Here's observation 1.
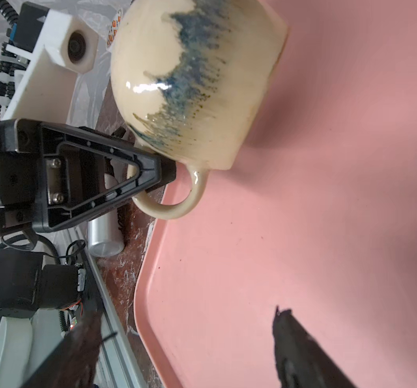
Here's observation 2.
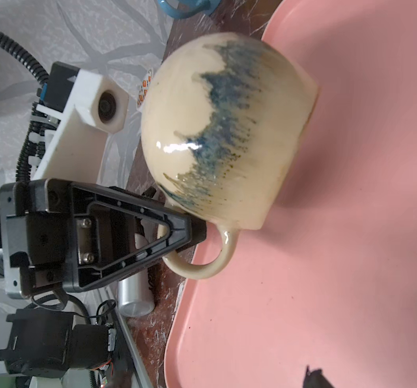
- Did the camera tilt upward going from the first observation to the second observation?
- Yes.
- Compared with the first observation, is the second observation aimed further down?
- No.
